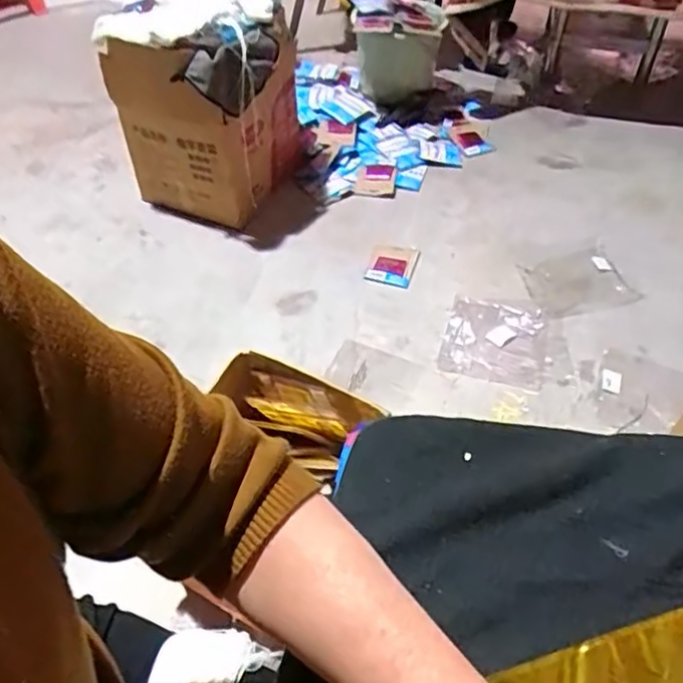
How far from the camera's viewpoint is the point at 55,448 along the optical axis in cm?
27.1

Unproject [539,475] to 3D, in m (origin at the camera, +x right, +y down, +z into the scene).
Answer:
(0.138, 0.093, 0.440)

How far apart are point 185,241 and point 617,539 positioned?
4.902ft

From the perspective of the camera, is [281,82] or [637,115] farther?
[637,115]

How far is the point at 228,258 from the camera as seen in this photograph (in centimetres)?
166.6

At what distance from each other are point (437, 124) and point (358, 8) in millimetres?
434

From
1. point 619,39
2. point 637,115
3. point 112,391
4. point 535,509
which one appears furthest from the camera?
point 637,115

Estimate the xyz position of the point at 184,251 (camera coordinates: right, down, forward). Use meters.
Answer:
(-0.423, -0.242, 1.703)

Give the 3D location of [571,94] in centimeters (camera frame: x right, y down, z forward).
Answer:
(80.4, -86.4, 221.6)

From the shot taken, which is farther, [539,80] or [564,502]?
[539,80]

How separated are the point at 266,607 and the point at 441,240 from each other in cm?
145.9

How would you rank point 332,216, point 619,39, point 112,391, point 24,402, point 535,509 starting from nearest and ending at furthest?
1. point 24,402
2. point 112,391
3. point 535,509
4. point 332,216
5. point 619,39

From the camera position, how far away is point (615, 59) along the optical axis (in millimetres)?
2249

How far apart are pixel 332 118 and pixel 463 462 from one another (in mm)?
1732

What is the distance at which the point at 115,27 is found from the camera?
147.1cm

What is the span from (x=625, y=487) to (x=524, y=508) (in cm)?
7.1

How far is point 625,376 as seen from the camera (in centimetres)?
141.0

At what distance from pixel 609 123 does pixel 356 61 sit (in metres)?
0.905

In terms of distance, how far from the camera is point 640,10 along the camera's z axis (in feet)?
6.210

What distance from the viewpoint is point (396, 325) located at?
150.9cm

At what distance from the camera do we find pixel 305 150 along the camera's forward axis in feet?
6.296

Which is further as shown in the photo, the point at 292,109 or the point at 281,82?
the point at 292,109

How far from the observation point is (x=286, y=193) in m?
1.847
